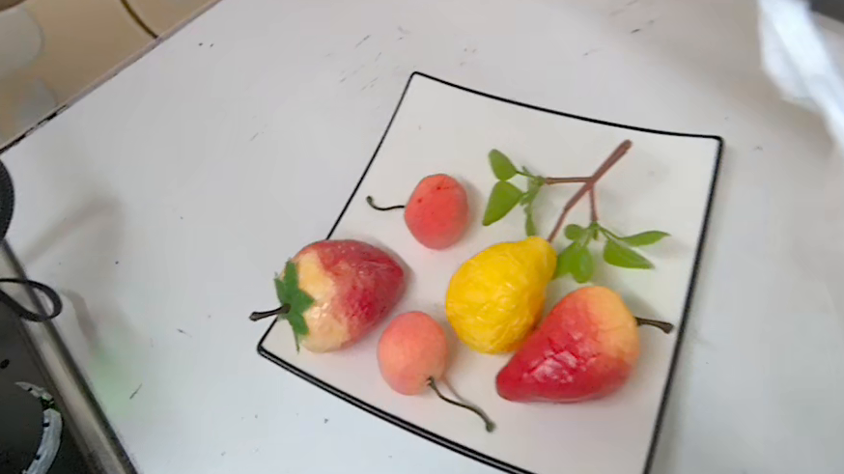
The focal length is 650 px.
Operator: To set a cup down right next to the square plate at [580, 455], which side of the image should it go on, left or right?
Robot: right
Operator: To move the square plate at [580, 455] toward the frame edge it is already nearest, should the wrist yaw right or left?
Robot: left
